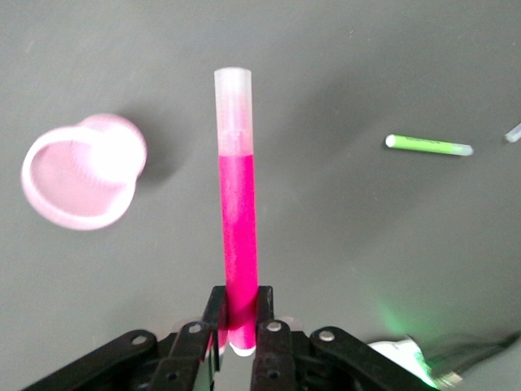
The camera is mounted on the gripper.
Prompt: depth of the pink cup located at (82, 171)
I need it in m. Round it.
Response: Estimated at 0.36 m.

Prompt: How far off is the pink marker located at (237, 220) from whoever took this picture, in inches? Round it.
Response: It's 5 in away.

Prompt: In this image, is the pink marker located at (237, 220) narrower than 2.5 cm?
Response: Yes

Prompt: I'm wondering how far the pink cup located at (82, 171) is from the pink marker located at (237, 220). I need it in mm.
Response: I get 304 mm.

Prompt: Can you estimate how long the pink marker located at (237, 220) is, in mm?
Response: Approximately 129 mm.

